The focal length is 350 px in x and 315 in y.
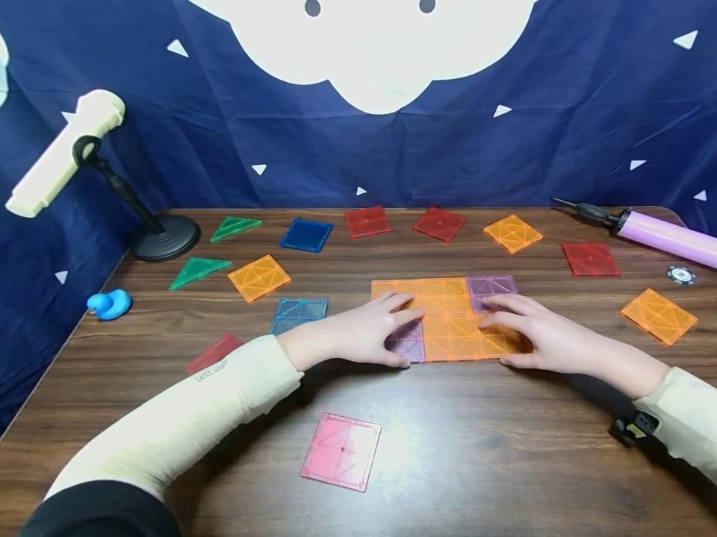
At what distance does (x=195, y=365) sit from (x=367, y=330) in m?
0.255

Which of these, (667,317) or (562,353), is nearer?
(562,353)

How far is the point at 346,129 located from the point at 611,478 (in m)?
0.601

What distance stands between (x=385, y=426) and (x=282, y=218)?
452 millimetres

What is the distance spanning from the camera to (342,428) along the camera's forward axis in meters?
0.424

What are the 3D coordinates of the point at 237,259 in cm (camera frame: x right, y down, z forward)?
(-20.4, -1.7, 62.3)

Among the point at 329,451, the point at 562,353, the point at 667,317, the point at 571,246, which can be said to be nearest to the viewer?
the point at 562,353

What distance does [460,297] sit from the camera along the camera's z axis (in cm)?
52.8

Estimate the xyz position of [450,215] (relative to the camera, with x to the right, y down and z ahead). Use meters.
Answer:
(0.176, -0.112, 0.655)

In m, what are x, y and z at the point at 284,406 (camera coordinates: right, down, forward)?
(-0.094, 0.196, 0.461)

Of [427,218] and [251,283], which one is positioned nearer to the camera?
[251,283]

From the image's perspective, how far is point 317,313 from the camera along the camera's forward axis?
540 millimetres

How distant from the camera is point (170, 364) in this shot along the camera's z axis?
51.0 cm

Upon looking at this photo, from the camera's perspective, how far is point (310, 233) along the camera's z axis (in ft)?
2.131

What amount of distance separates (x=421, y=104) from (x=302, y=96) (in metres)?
0.169

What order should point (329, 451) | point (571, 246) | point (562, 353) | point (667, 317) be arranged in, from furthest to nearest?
point (571, 246) → point (667, 317) → point (329, 451) → point (562, 353)

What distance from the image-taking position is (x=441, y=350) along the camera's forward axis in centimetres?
47.5

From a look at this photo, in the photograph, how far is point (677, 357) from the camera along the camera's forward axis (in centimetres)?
43.7

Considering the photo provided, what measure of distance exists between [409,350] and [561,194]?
432 millimetres

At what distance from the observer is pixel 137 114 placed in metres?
0.558

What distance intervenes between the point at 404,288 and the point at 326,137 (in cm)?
28.9

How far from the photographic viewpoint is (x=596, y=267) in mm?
543

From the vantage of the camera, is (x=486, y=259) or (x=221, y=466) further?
(x=486, y=259)
